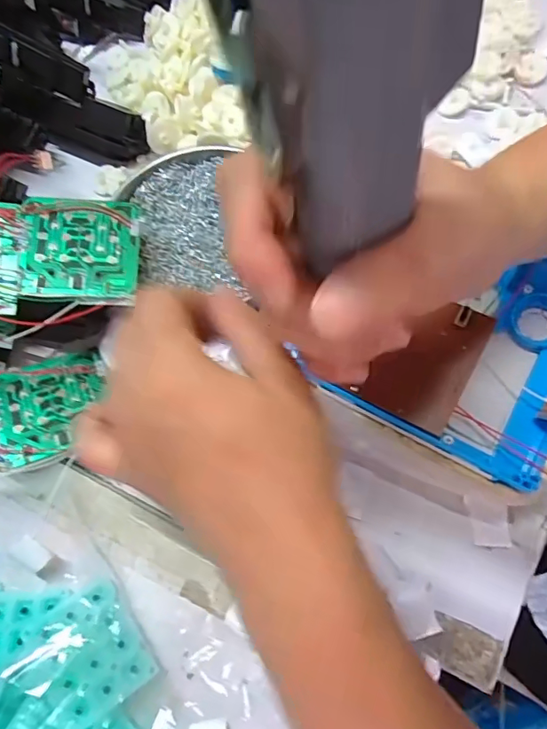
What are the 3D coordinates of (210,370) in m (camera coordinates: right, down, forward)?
(-0.023, 0.002, 0.184)

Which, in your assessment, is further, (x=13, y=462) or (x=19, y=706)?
(x=13, y=462)

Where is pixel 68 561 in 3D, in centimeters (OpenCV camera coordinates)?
(-12.0, 11.6, 29.3)

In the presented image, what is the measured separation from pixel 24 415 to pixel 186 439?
0.182 m

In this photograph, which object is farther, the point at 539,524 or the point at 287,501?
the point at 539,524

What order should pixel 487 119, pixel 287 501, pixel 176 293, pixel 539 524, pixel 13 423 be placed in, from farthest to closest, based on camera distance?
pixel 487 119
pixel 13 423
pixel 539 524
pixel 176 293
pixel 287 501

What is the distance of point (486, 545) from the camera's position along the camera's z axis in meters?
0.278

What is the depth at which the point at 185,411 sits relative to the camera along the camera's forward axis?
6.97 inches

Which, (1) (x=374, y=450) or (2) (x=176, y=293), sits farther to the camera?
(1) (x=374, y=450)

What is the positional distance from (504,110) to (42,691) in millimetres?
463

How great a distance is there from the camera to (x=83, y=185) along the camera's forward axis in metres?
0.389

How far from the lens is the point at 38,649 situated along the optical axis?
0.856ft

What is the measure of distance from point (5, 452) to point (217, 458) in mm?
186

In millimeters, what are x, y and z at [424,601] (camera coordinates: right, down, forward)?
(83, 131, 275)

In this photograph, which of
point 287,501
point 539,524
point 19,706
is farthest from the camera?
point 539,524

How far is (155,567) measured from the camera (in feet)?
0.941

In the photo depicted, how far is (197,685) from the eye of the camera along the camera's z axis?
26.5cm

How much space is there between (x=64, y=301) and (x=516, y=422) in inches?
10.67

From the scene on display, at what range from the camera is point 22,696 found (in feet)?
0.823

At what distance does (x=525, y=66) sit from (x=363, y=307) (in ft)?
1.150

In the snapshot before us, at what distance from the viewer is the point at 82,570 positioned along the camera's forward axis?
288 mm

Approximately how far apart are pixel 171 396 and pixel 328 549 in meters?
0.077

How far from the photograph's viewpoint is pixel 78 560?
0.956 ft
